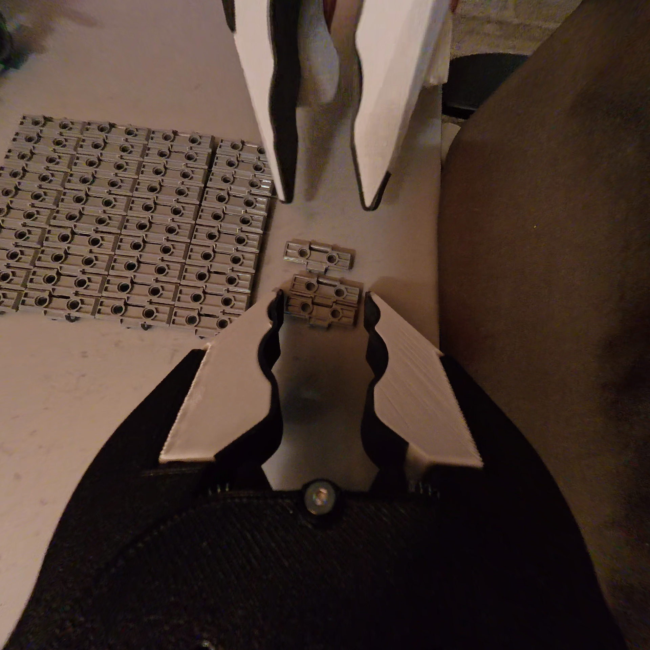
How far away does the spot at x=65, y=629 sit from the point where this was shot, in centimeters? About 3.9 cm.
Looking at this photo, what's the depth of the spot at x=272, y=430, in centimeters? Somewhere near 7.0 cm.
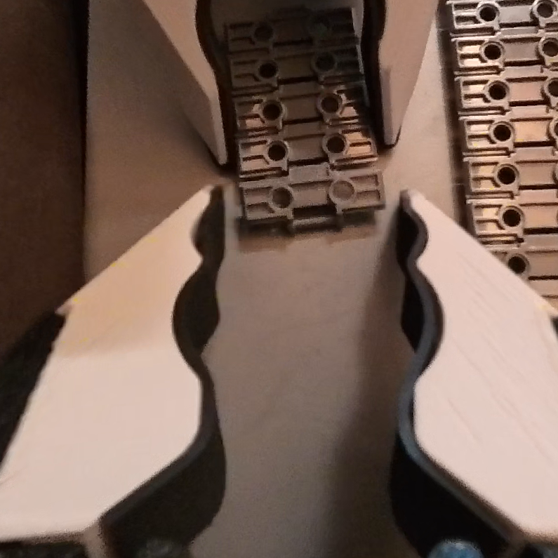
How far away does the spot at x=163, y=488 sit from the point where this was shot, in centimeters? About 6.9 cm.
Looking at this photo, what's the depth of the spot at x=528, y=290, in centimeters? Somewhere near 9.6 cm.
